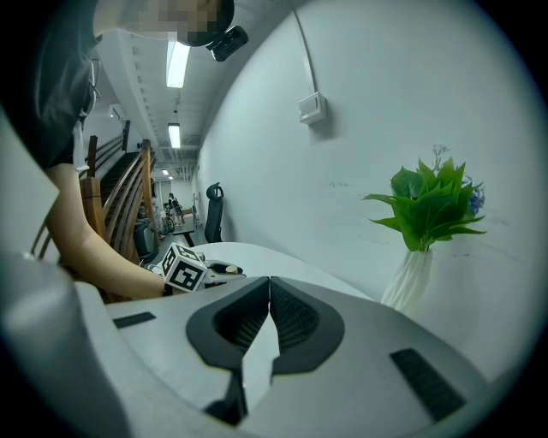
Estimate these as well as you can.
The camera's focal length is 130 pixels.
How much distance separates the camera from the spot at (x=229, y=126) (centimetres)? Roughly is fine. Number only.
102
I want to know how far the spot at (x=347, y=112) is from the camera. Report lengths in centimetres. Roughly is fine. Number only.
29
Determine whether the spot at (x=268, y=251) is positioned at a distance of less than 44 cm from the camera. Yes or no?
no
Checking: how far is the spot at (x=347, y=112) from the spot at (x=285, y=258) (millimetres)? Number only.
587
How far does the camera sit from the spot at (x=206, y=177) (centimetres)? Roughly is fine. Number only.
223
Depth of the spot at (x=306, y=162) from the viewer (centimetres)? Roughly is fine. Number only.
45
